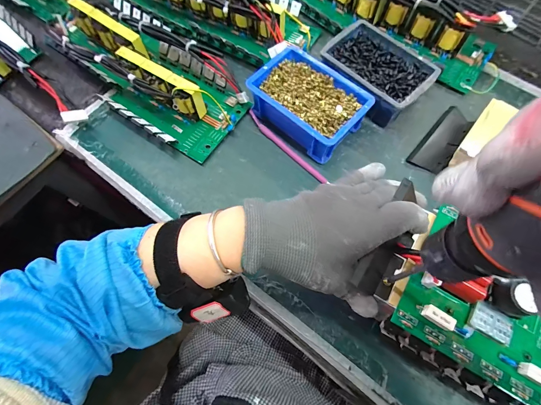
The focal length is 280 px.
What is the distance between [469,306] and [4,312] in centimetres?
36.4

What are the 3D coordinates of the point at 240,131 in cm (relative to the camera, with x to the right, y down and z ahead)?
(-4.3, -10.3, 41.1)

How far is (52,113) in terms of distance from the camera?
43.1 centimetres

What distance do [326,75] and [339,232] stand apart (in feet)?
0.834

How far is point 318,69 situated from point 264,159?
5.63 inches

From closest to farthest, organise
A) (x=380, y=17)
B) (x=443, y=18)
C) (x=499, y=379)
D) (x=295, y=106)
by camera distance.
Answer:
(x=499, y=379)
(x=295, y=106)
(x=443, y=18)
(x=380, y=17)

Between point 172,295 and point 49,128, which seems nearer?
point 172,295

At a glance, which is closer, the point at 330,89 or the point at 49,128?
the point at 330,89

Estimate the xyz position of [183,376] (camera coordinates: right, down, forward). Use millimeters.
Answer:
(-128, 257, 409)

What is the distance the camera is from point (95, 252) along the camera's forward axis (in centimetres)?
23.5

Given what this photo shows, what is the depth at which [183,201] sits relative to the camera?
0.380m

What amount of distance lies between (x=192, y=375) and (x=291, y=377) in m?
0.150

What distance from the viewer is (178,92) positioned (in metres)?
0.372

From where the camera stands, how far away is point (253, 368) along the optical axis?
1.343 ft

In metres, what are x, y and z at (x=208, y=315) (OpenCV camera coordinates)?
(-0.061, 0.114, 0.280)

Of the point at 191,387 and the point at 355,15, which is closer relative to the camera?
the point at 191,387

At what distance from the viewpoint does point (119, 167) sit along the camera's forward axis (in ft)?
1.291

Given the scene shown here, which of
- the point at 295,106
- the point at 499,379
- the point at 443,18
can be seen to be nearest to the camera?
the point at 499,379

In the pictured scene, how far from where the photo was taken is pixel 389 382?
0.297 m

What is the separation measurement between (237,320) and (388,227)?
1.139 feet

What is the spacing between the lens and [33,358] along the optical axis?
0.188m

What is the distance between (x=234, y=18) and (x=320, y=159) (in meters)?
0.289

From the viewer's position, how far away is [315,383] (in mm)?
445
